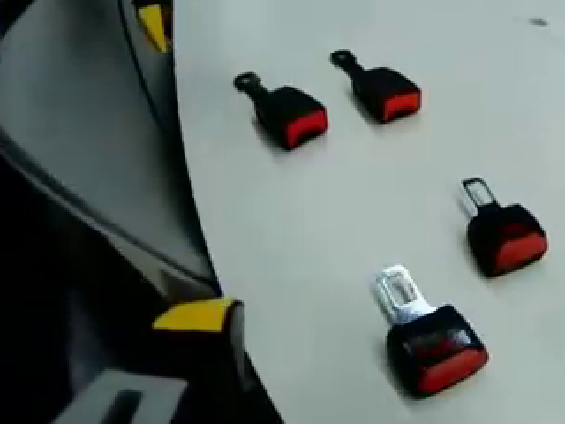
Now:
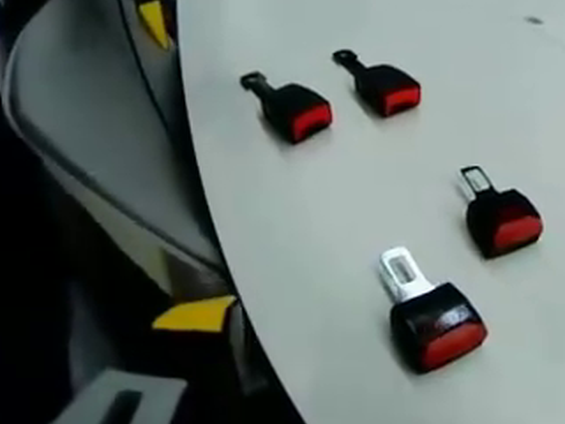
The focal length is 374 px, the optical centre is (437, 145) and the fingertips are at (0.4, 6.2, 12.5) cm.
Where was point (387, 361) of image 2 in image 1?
[384, 386]
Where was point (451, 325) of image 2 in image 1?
[450, 351]
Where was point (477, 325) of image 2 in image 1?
[478, 351]
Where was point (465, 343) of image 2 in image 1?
[464, 368]
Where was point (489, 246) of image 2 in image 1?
[492, 265]
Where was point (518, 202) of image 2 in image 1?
[522, 218]
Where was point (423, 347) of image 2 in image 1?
[421, 372]
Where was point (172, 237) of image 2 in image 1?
[159, 251]
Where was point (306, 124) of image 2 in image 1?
[300, 130]
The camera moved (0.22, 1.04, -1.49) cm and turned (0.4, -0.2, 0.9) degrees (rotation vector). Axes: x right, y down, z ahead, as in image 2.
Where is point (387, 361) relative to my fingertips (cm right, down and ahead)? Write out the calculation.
In image 1: (384, 386)
Lens distortion: too large to triangulate
Depth by eye ≈ 20.6 cm
Right of the camera ≈ -3.2 cm
Down from the camera ≈ 13.6 cm
From the fingertips = (right, down, depth) − fingertips = (-3.2, 13.6, 20.6) − (0.4, 6.2, 12.5) = (-3.6, 7.4, 8.1) cm
Would the fingertips close on that exact spot? no
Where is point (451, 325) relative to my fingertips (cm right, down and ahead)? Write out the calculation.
In image 1: (450, 351)
Lens distortion: too large to triangulate
Depth by eye ≈ 20.6 cm
Right of the camera ≈ 0.8 cm
Down from the camera ≈ 10.8 cm
From the fingertips = (right, down, depth) − fingertips = (0.8, 10.8, 20.6) − (0.4, 6.2, 12.5) = (0.4, 4.6, 8.1) cm
Would the fingertips close on that exact spot? no
